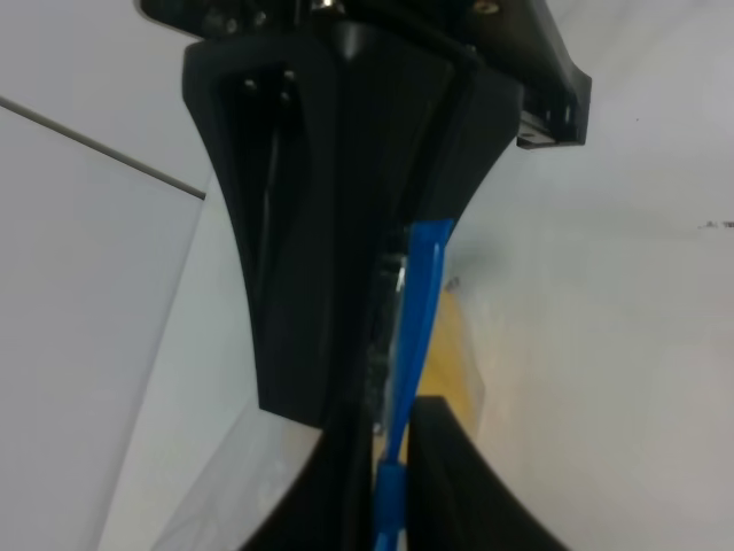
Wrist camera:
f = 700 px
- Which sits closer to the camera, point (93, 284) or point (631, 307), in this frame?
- Point (631, 307).
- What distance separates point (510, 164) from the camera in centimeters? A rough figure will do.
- Roughly 34 cm.
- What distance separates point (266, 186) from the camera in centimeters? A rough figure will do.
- Roughly 13 cm.
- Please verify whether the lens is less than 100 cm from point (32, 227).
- Yes.
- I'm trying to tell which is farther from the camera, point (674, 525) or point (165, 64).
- Point (165, 64).
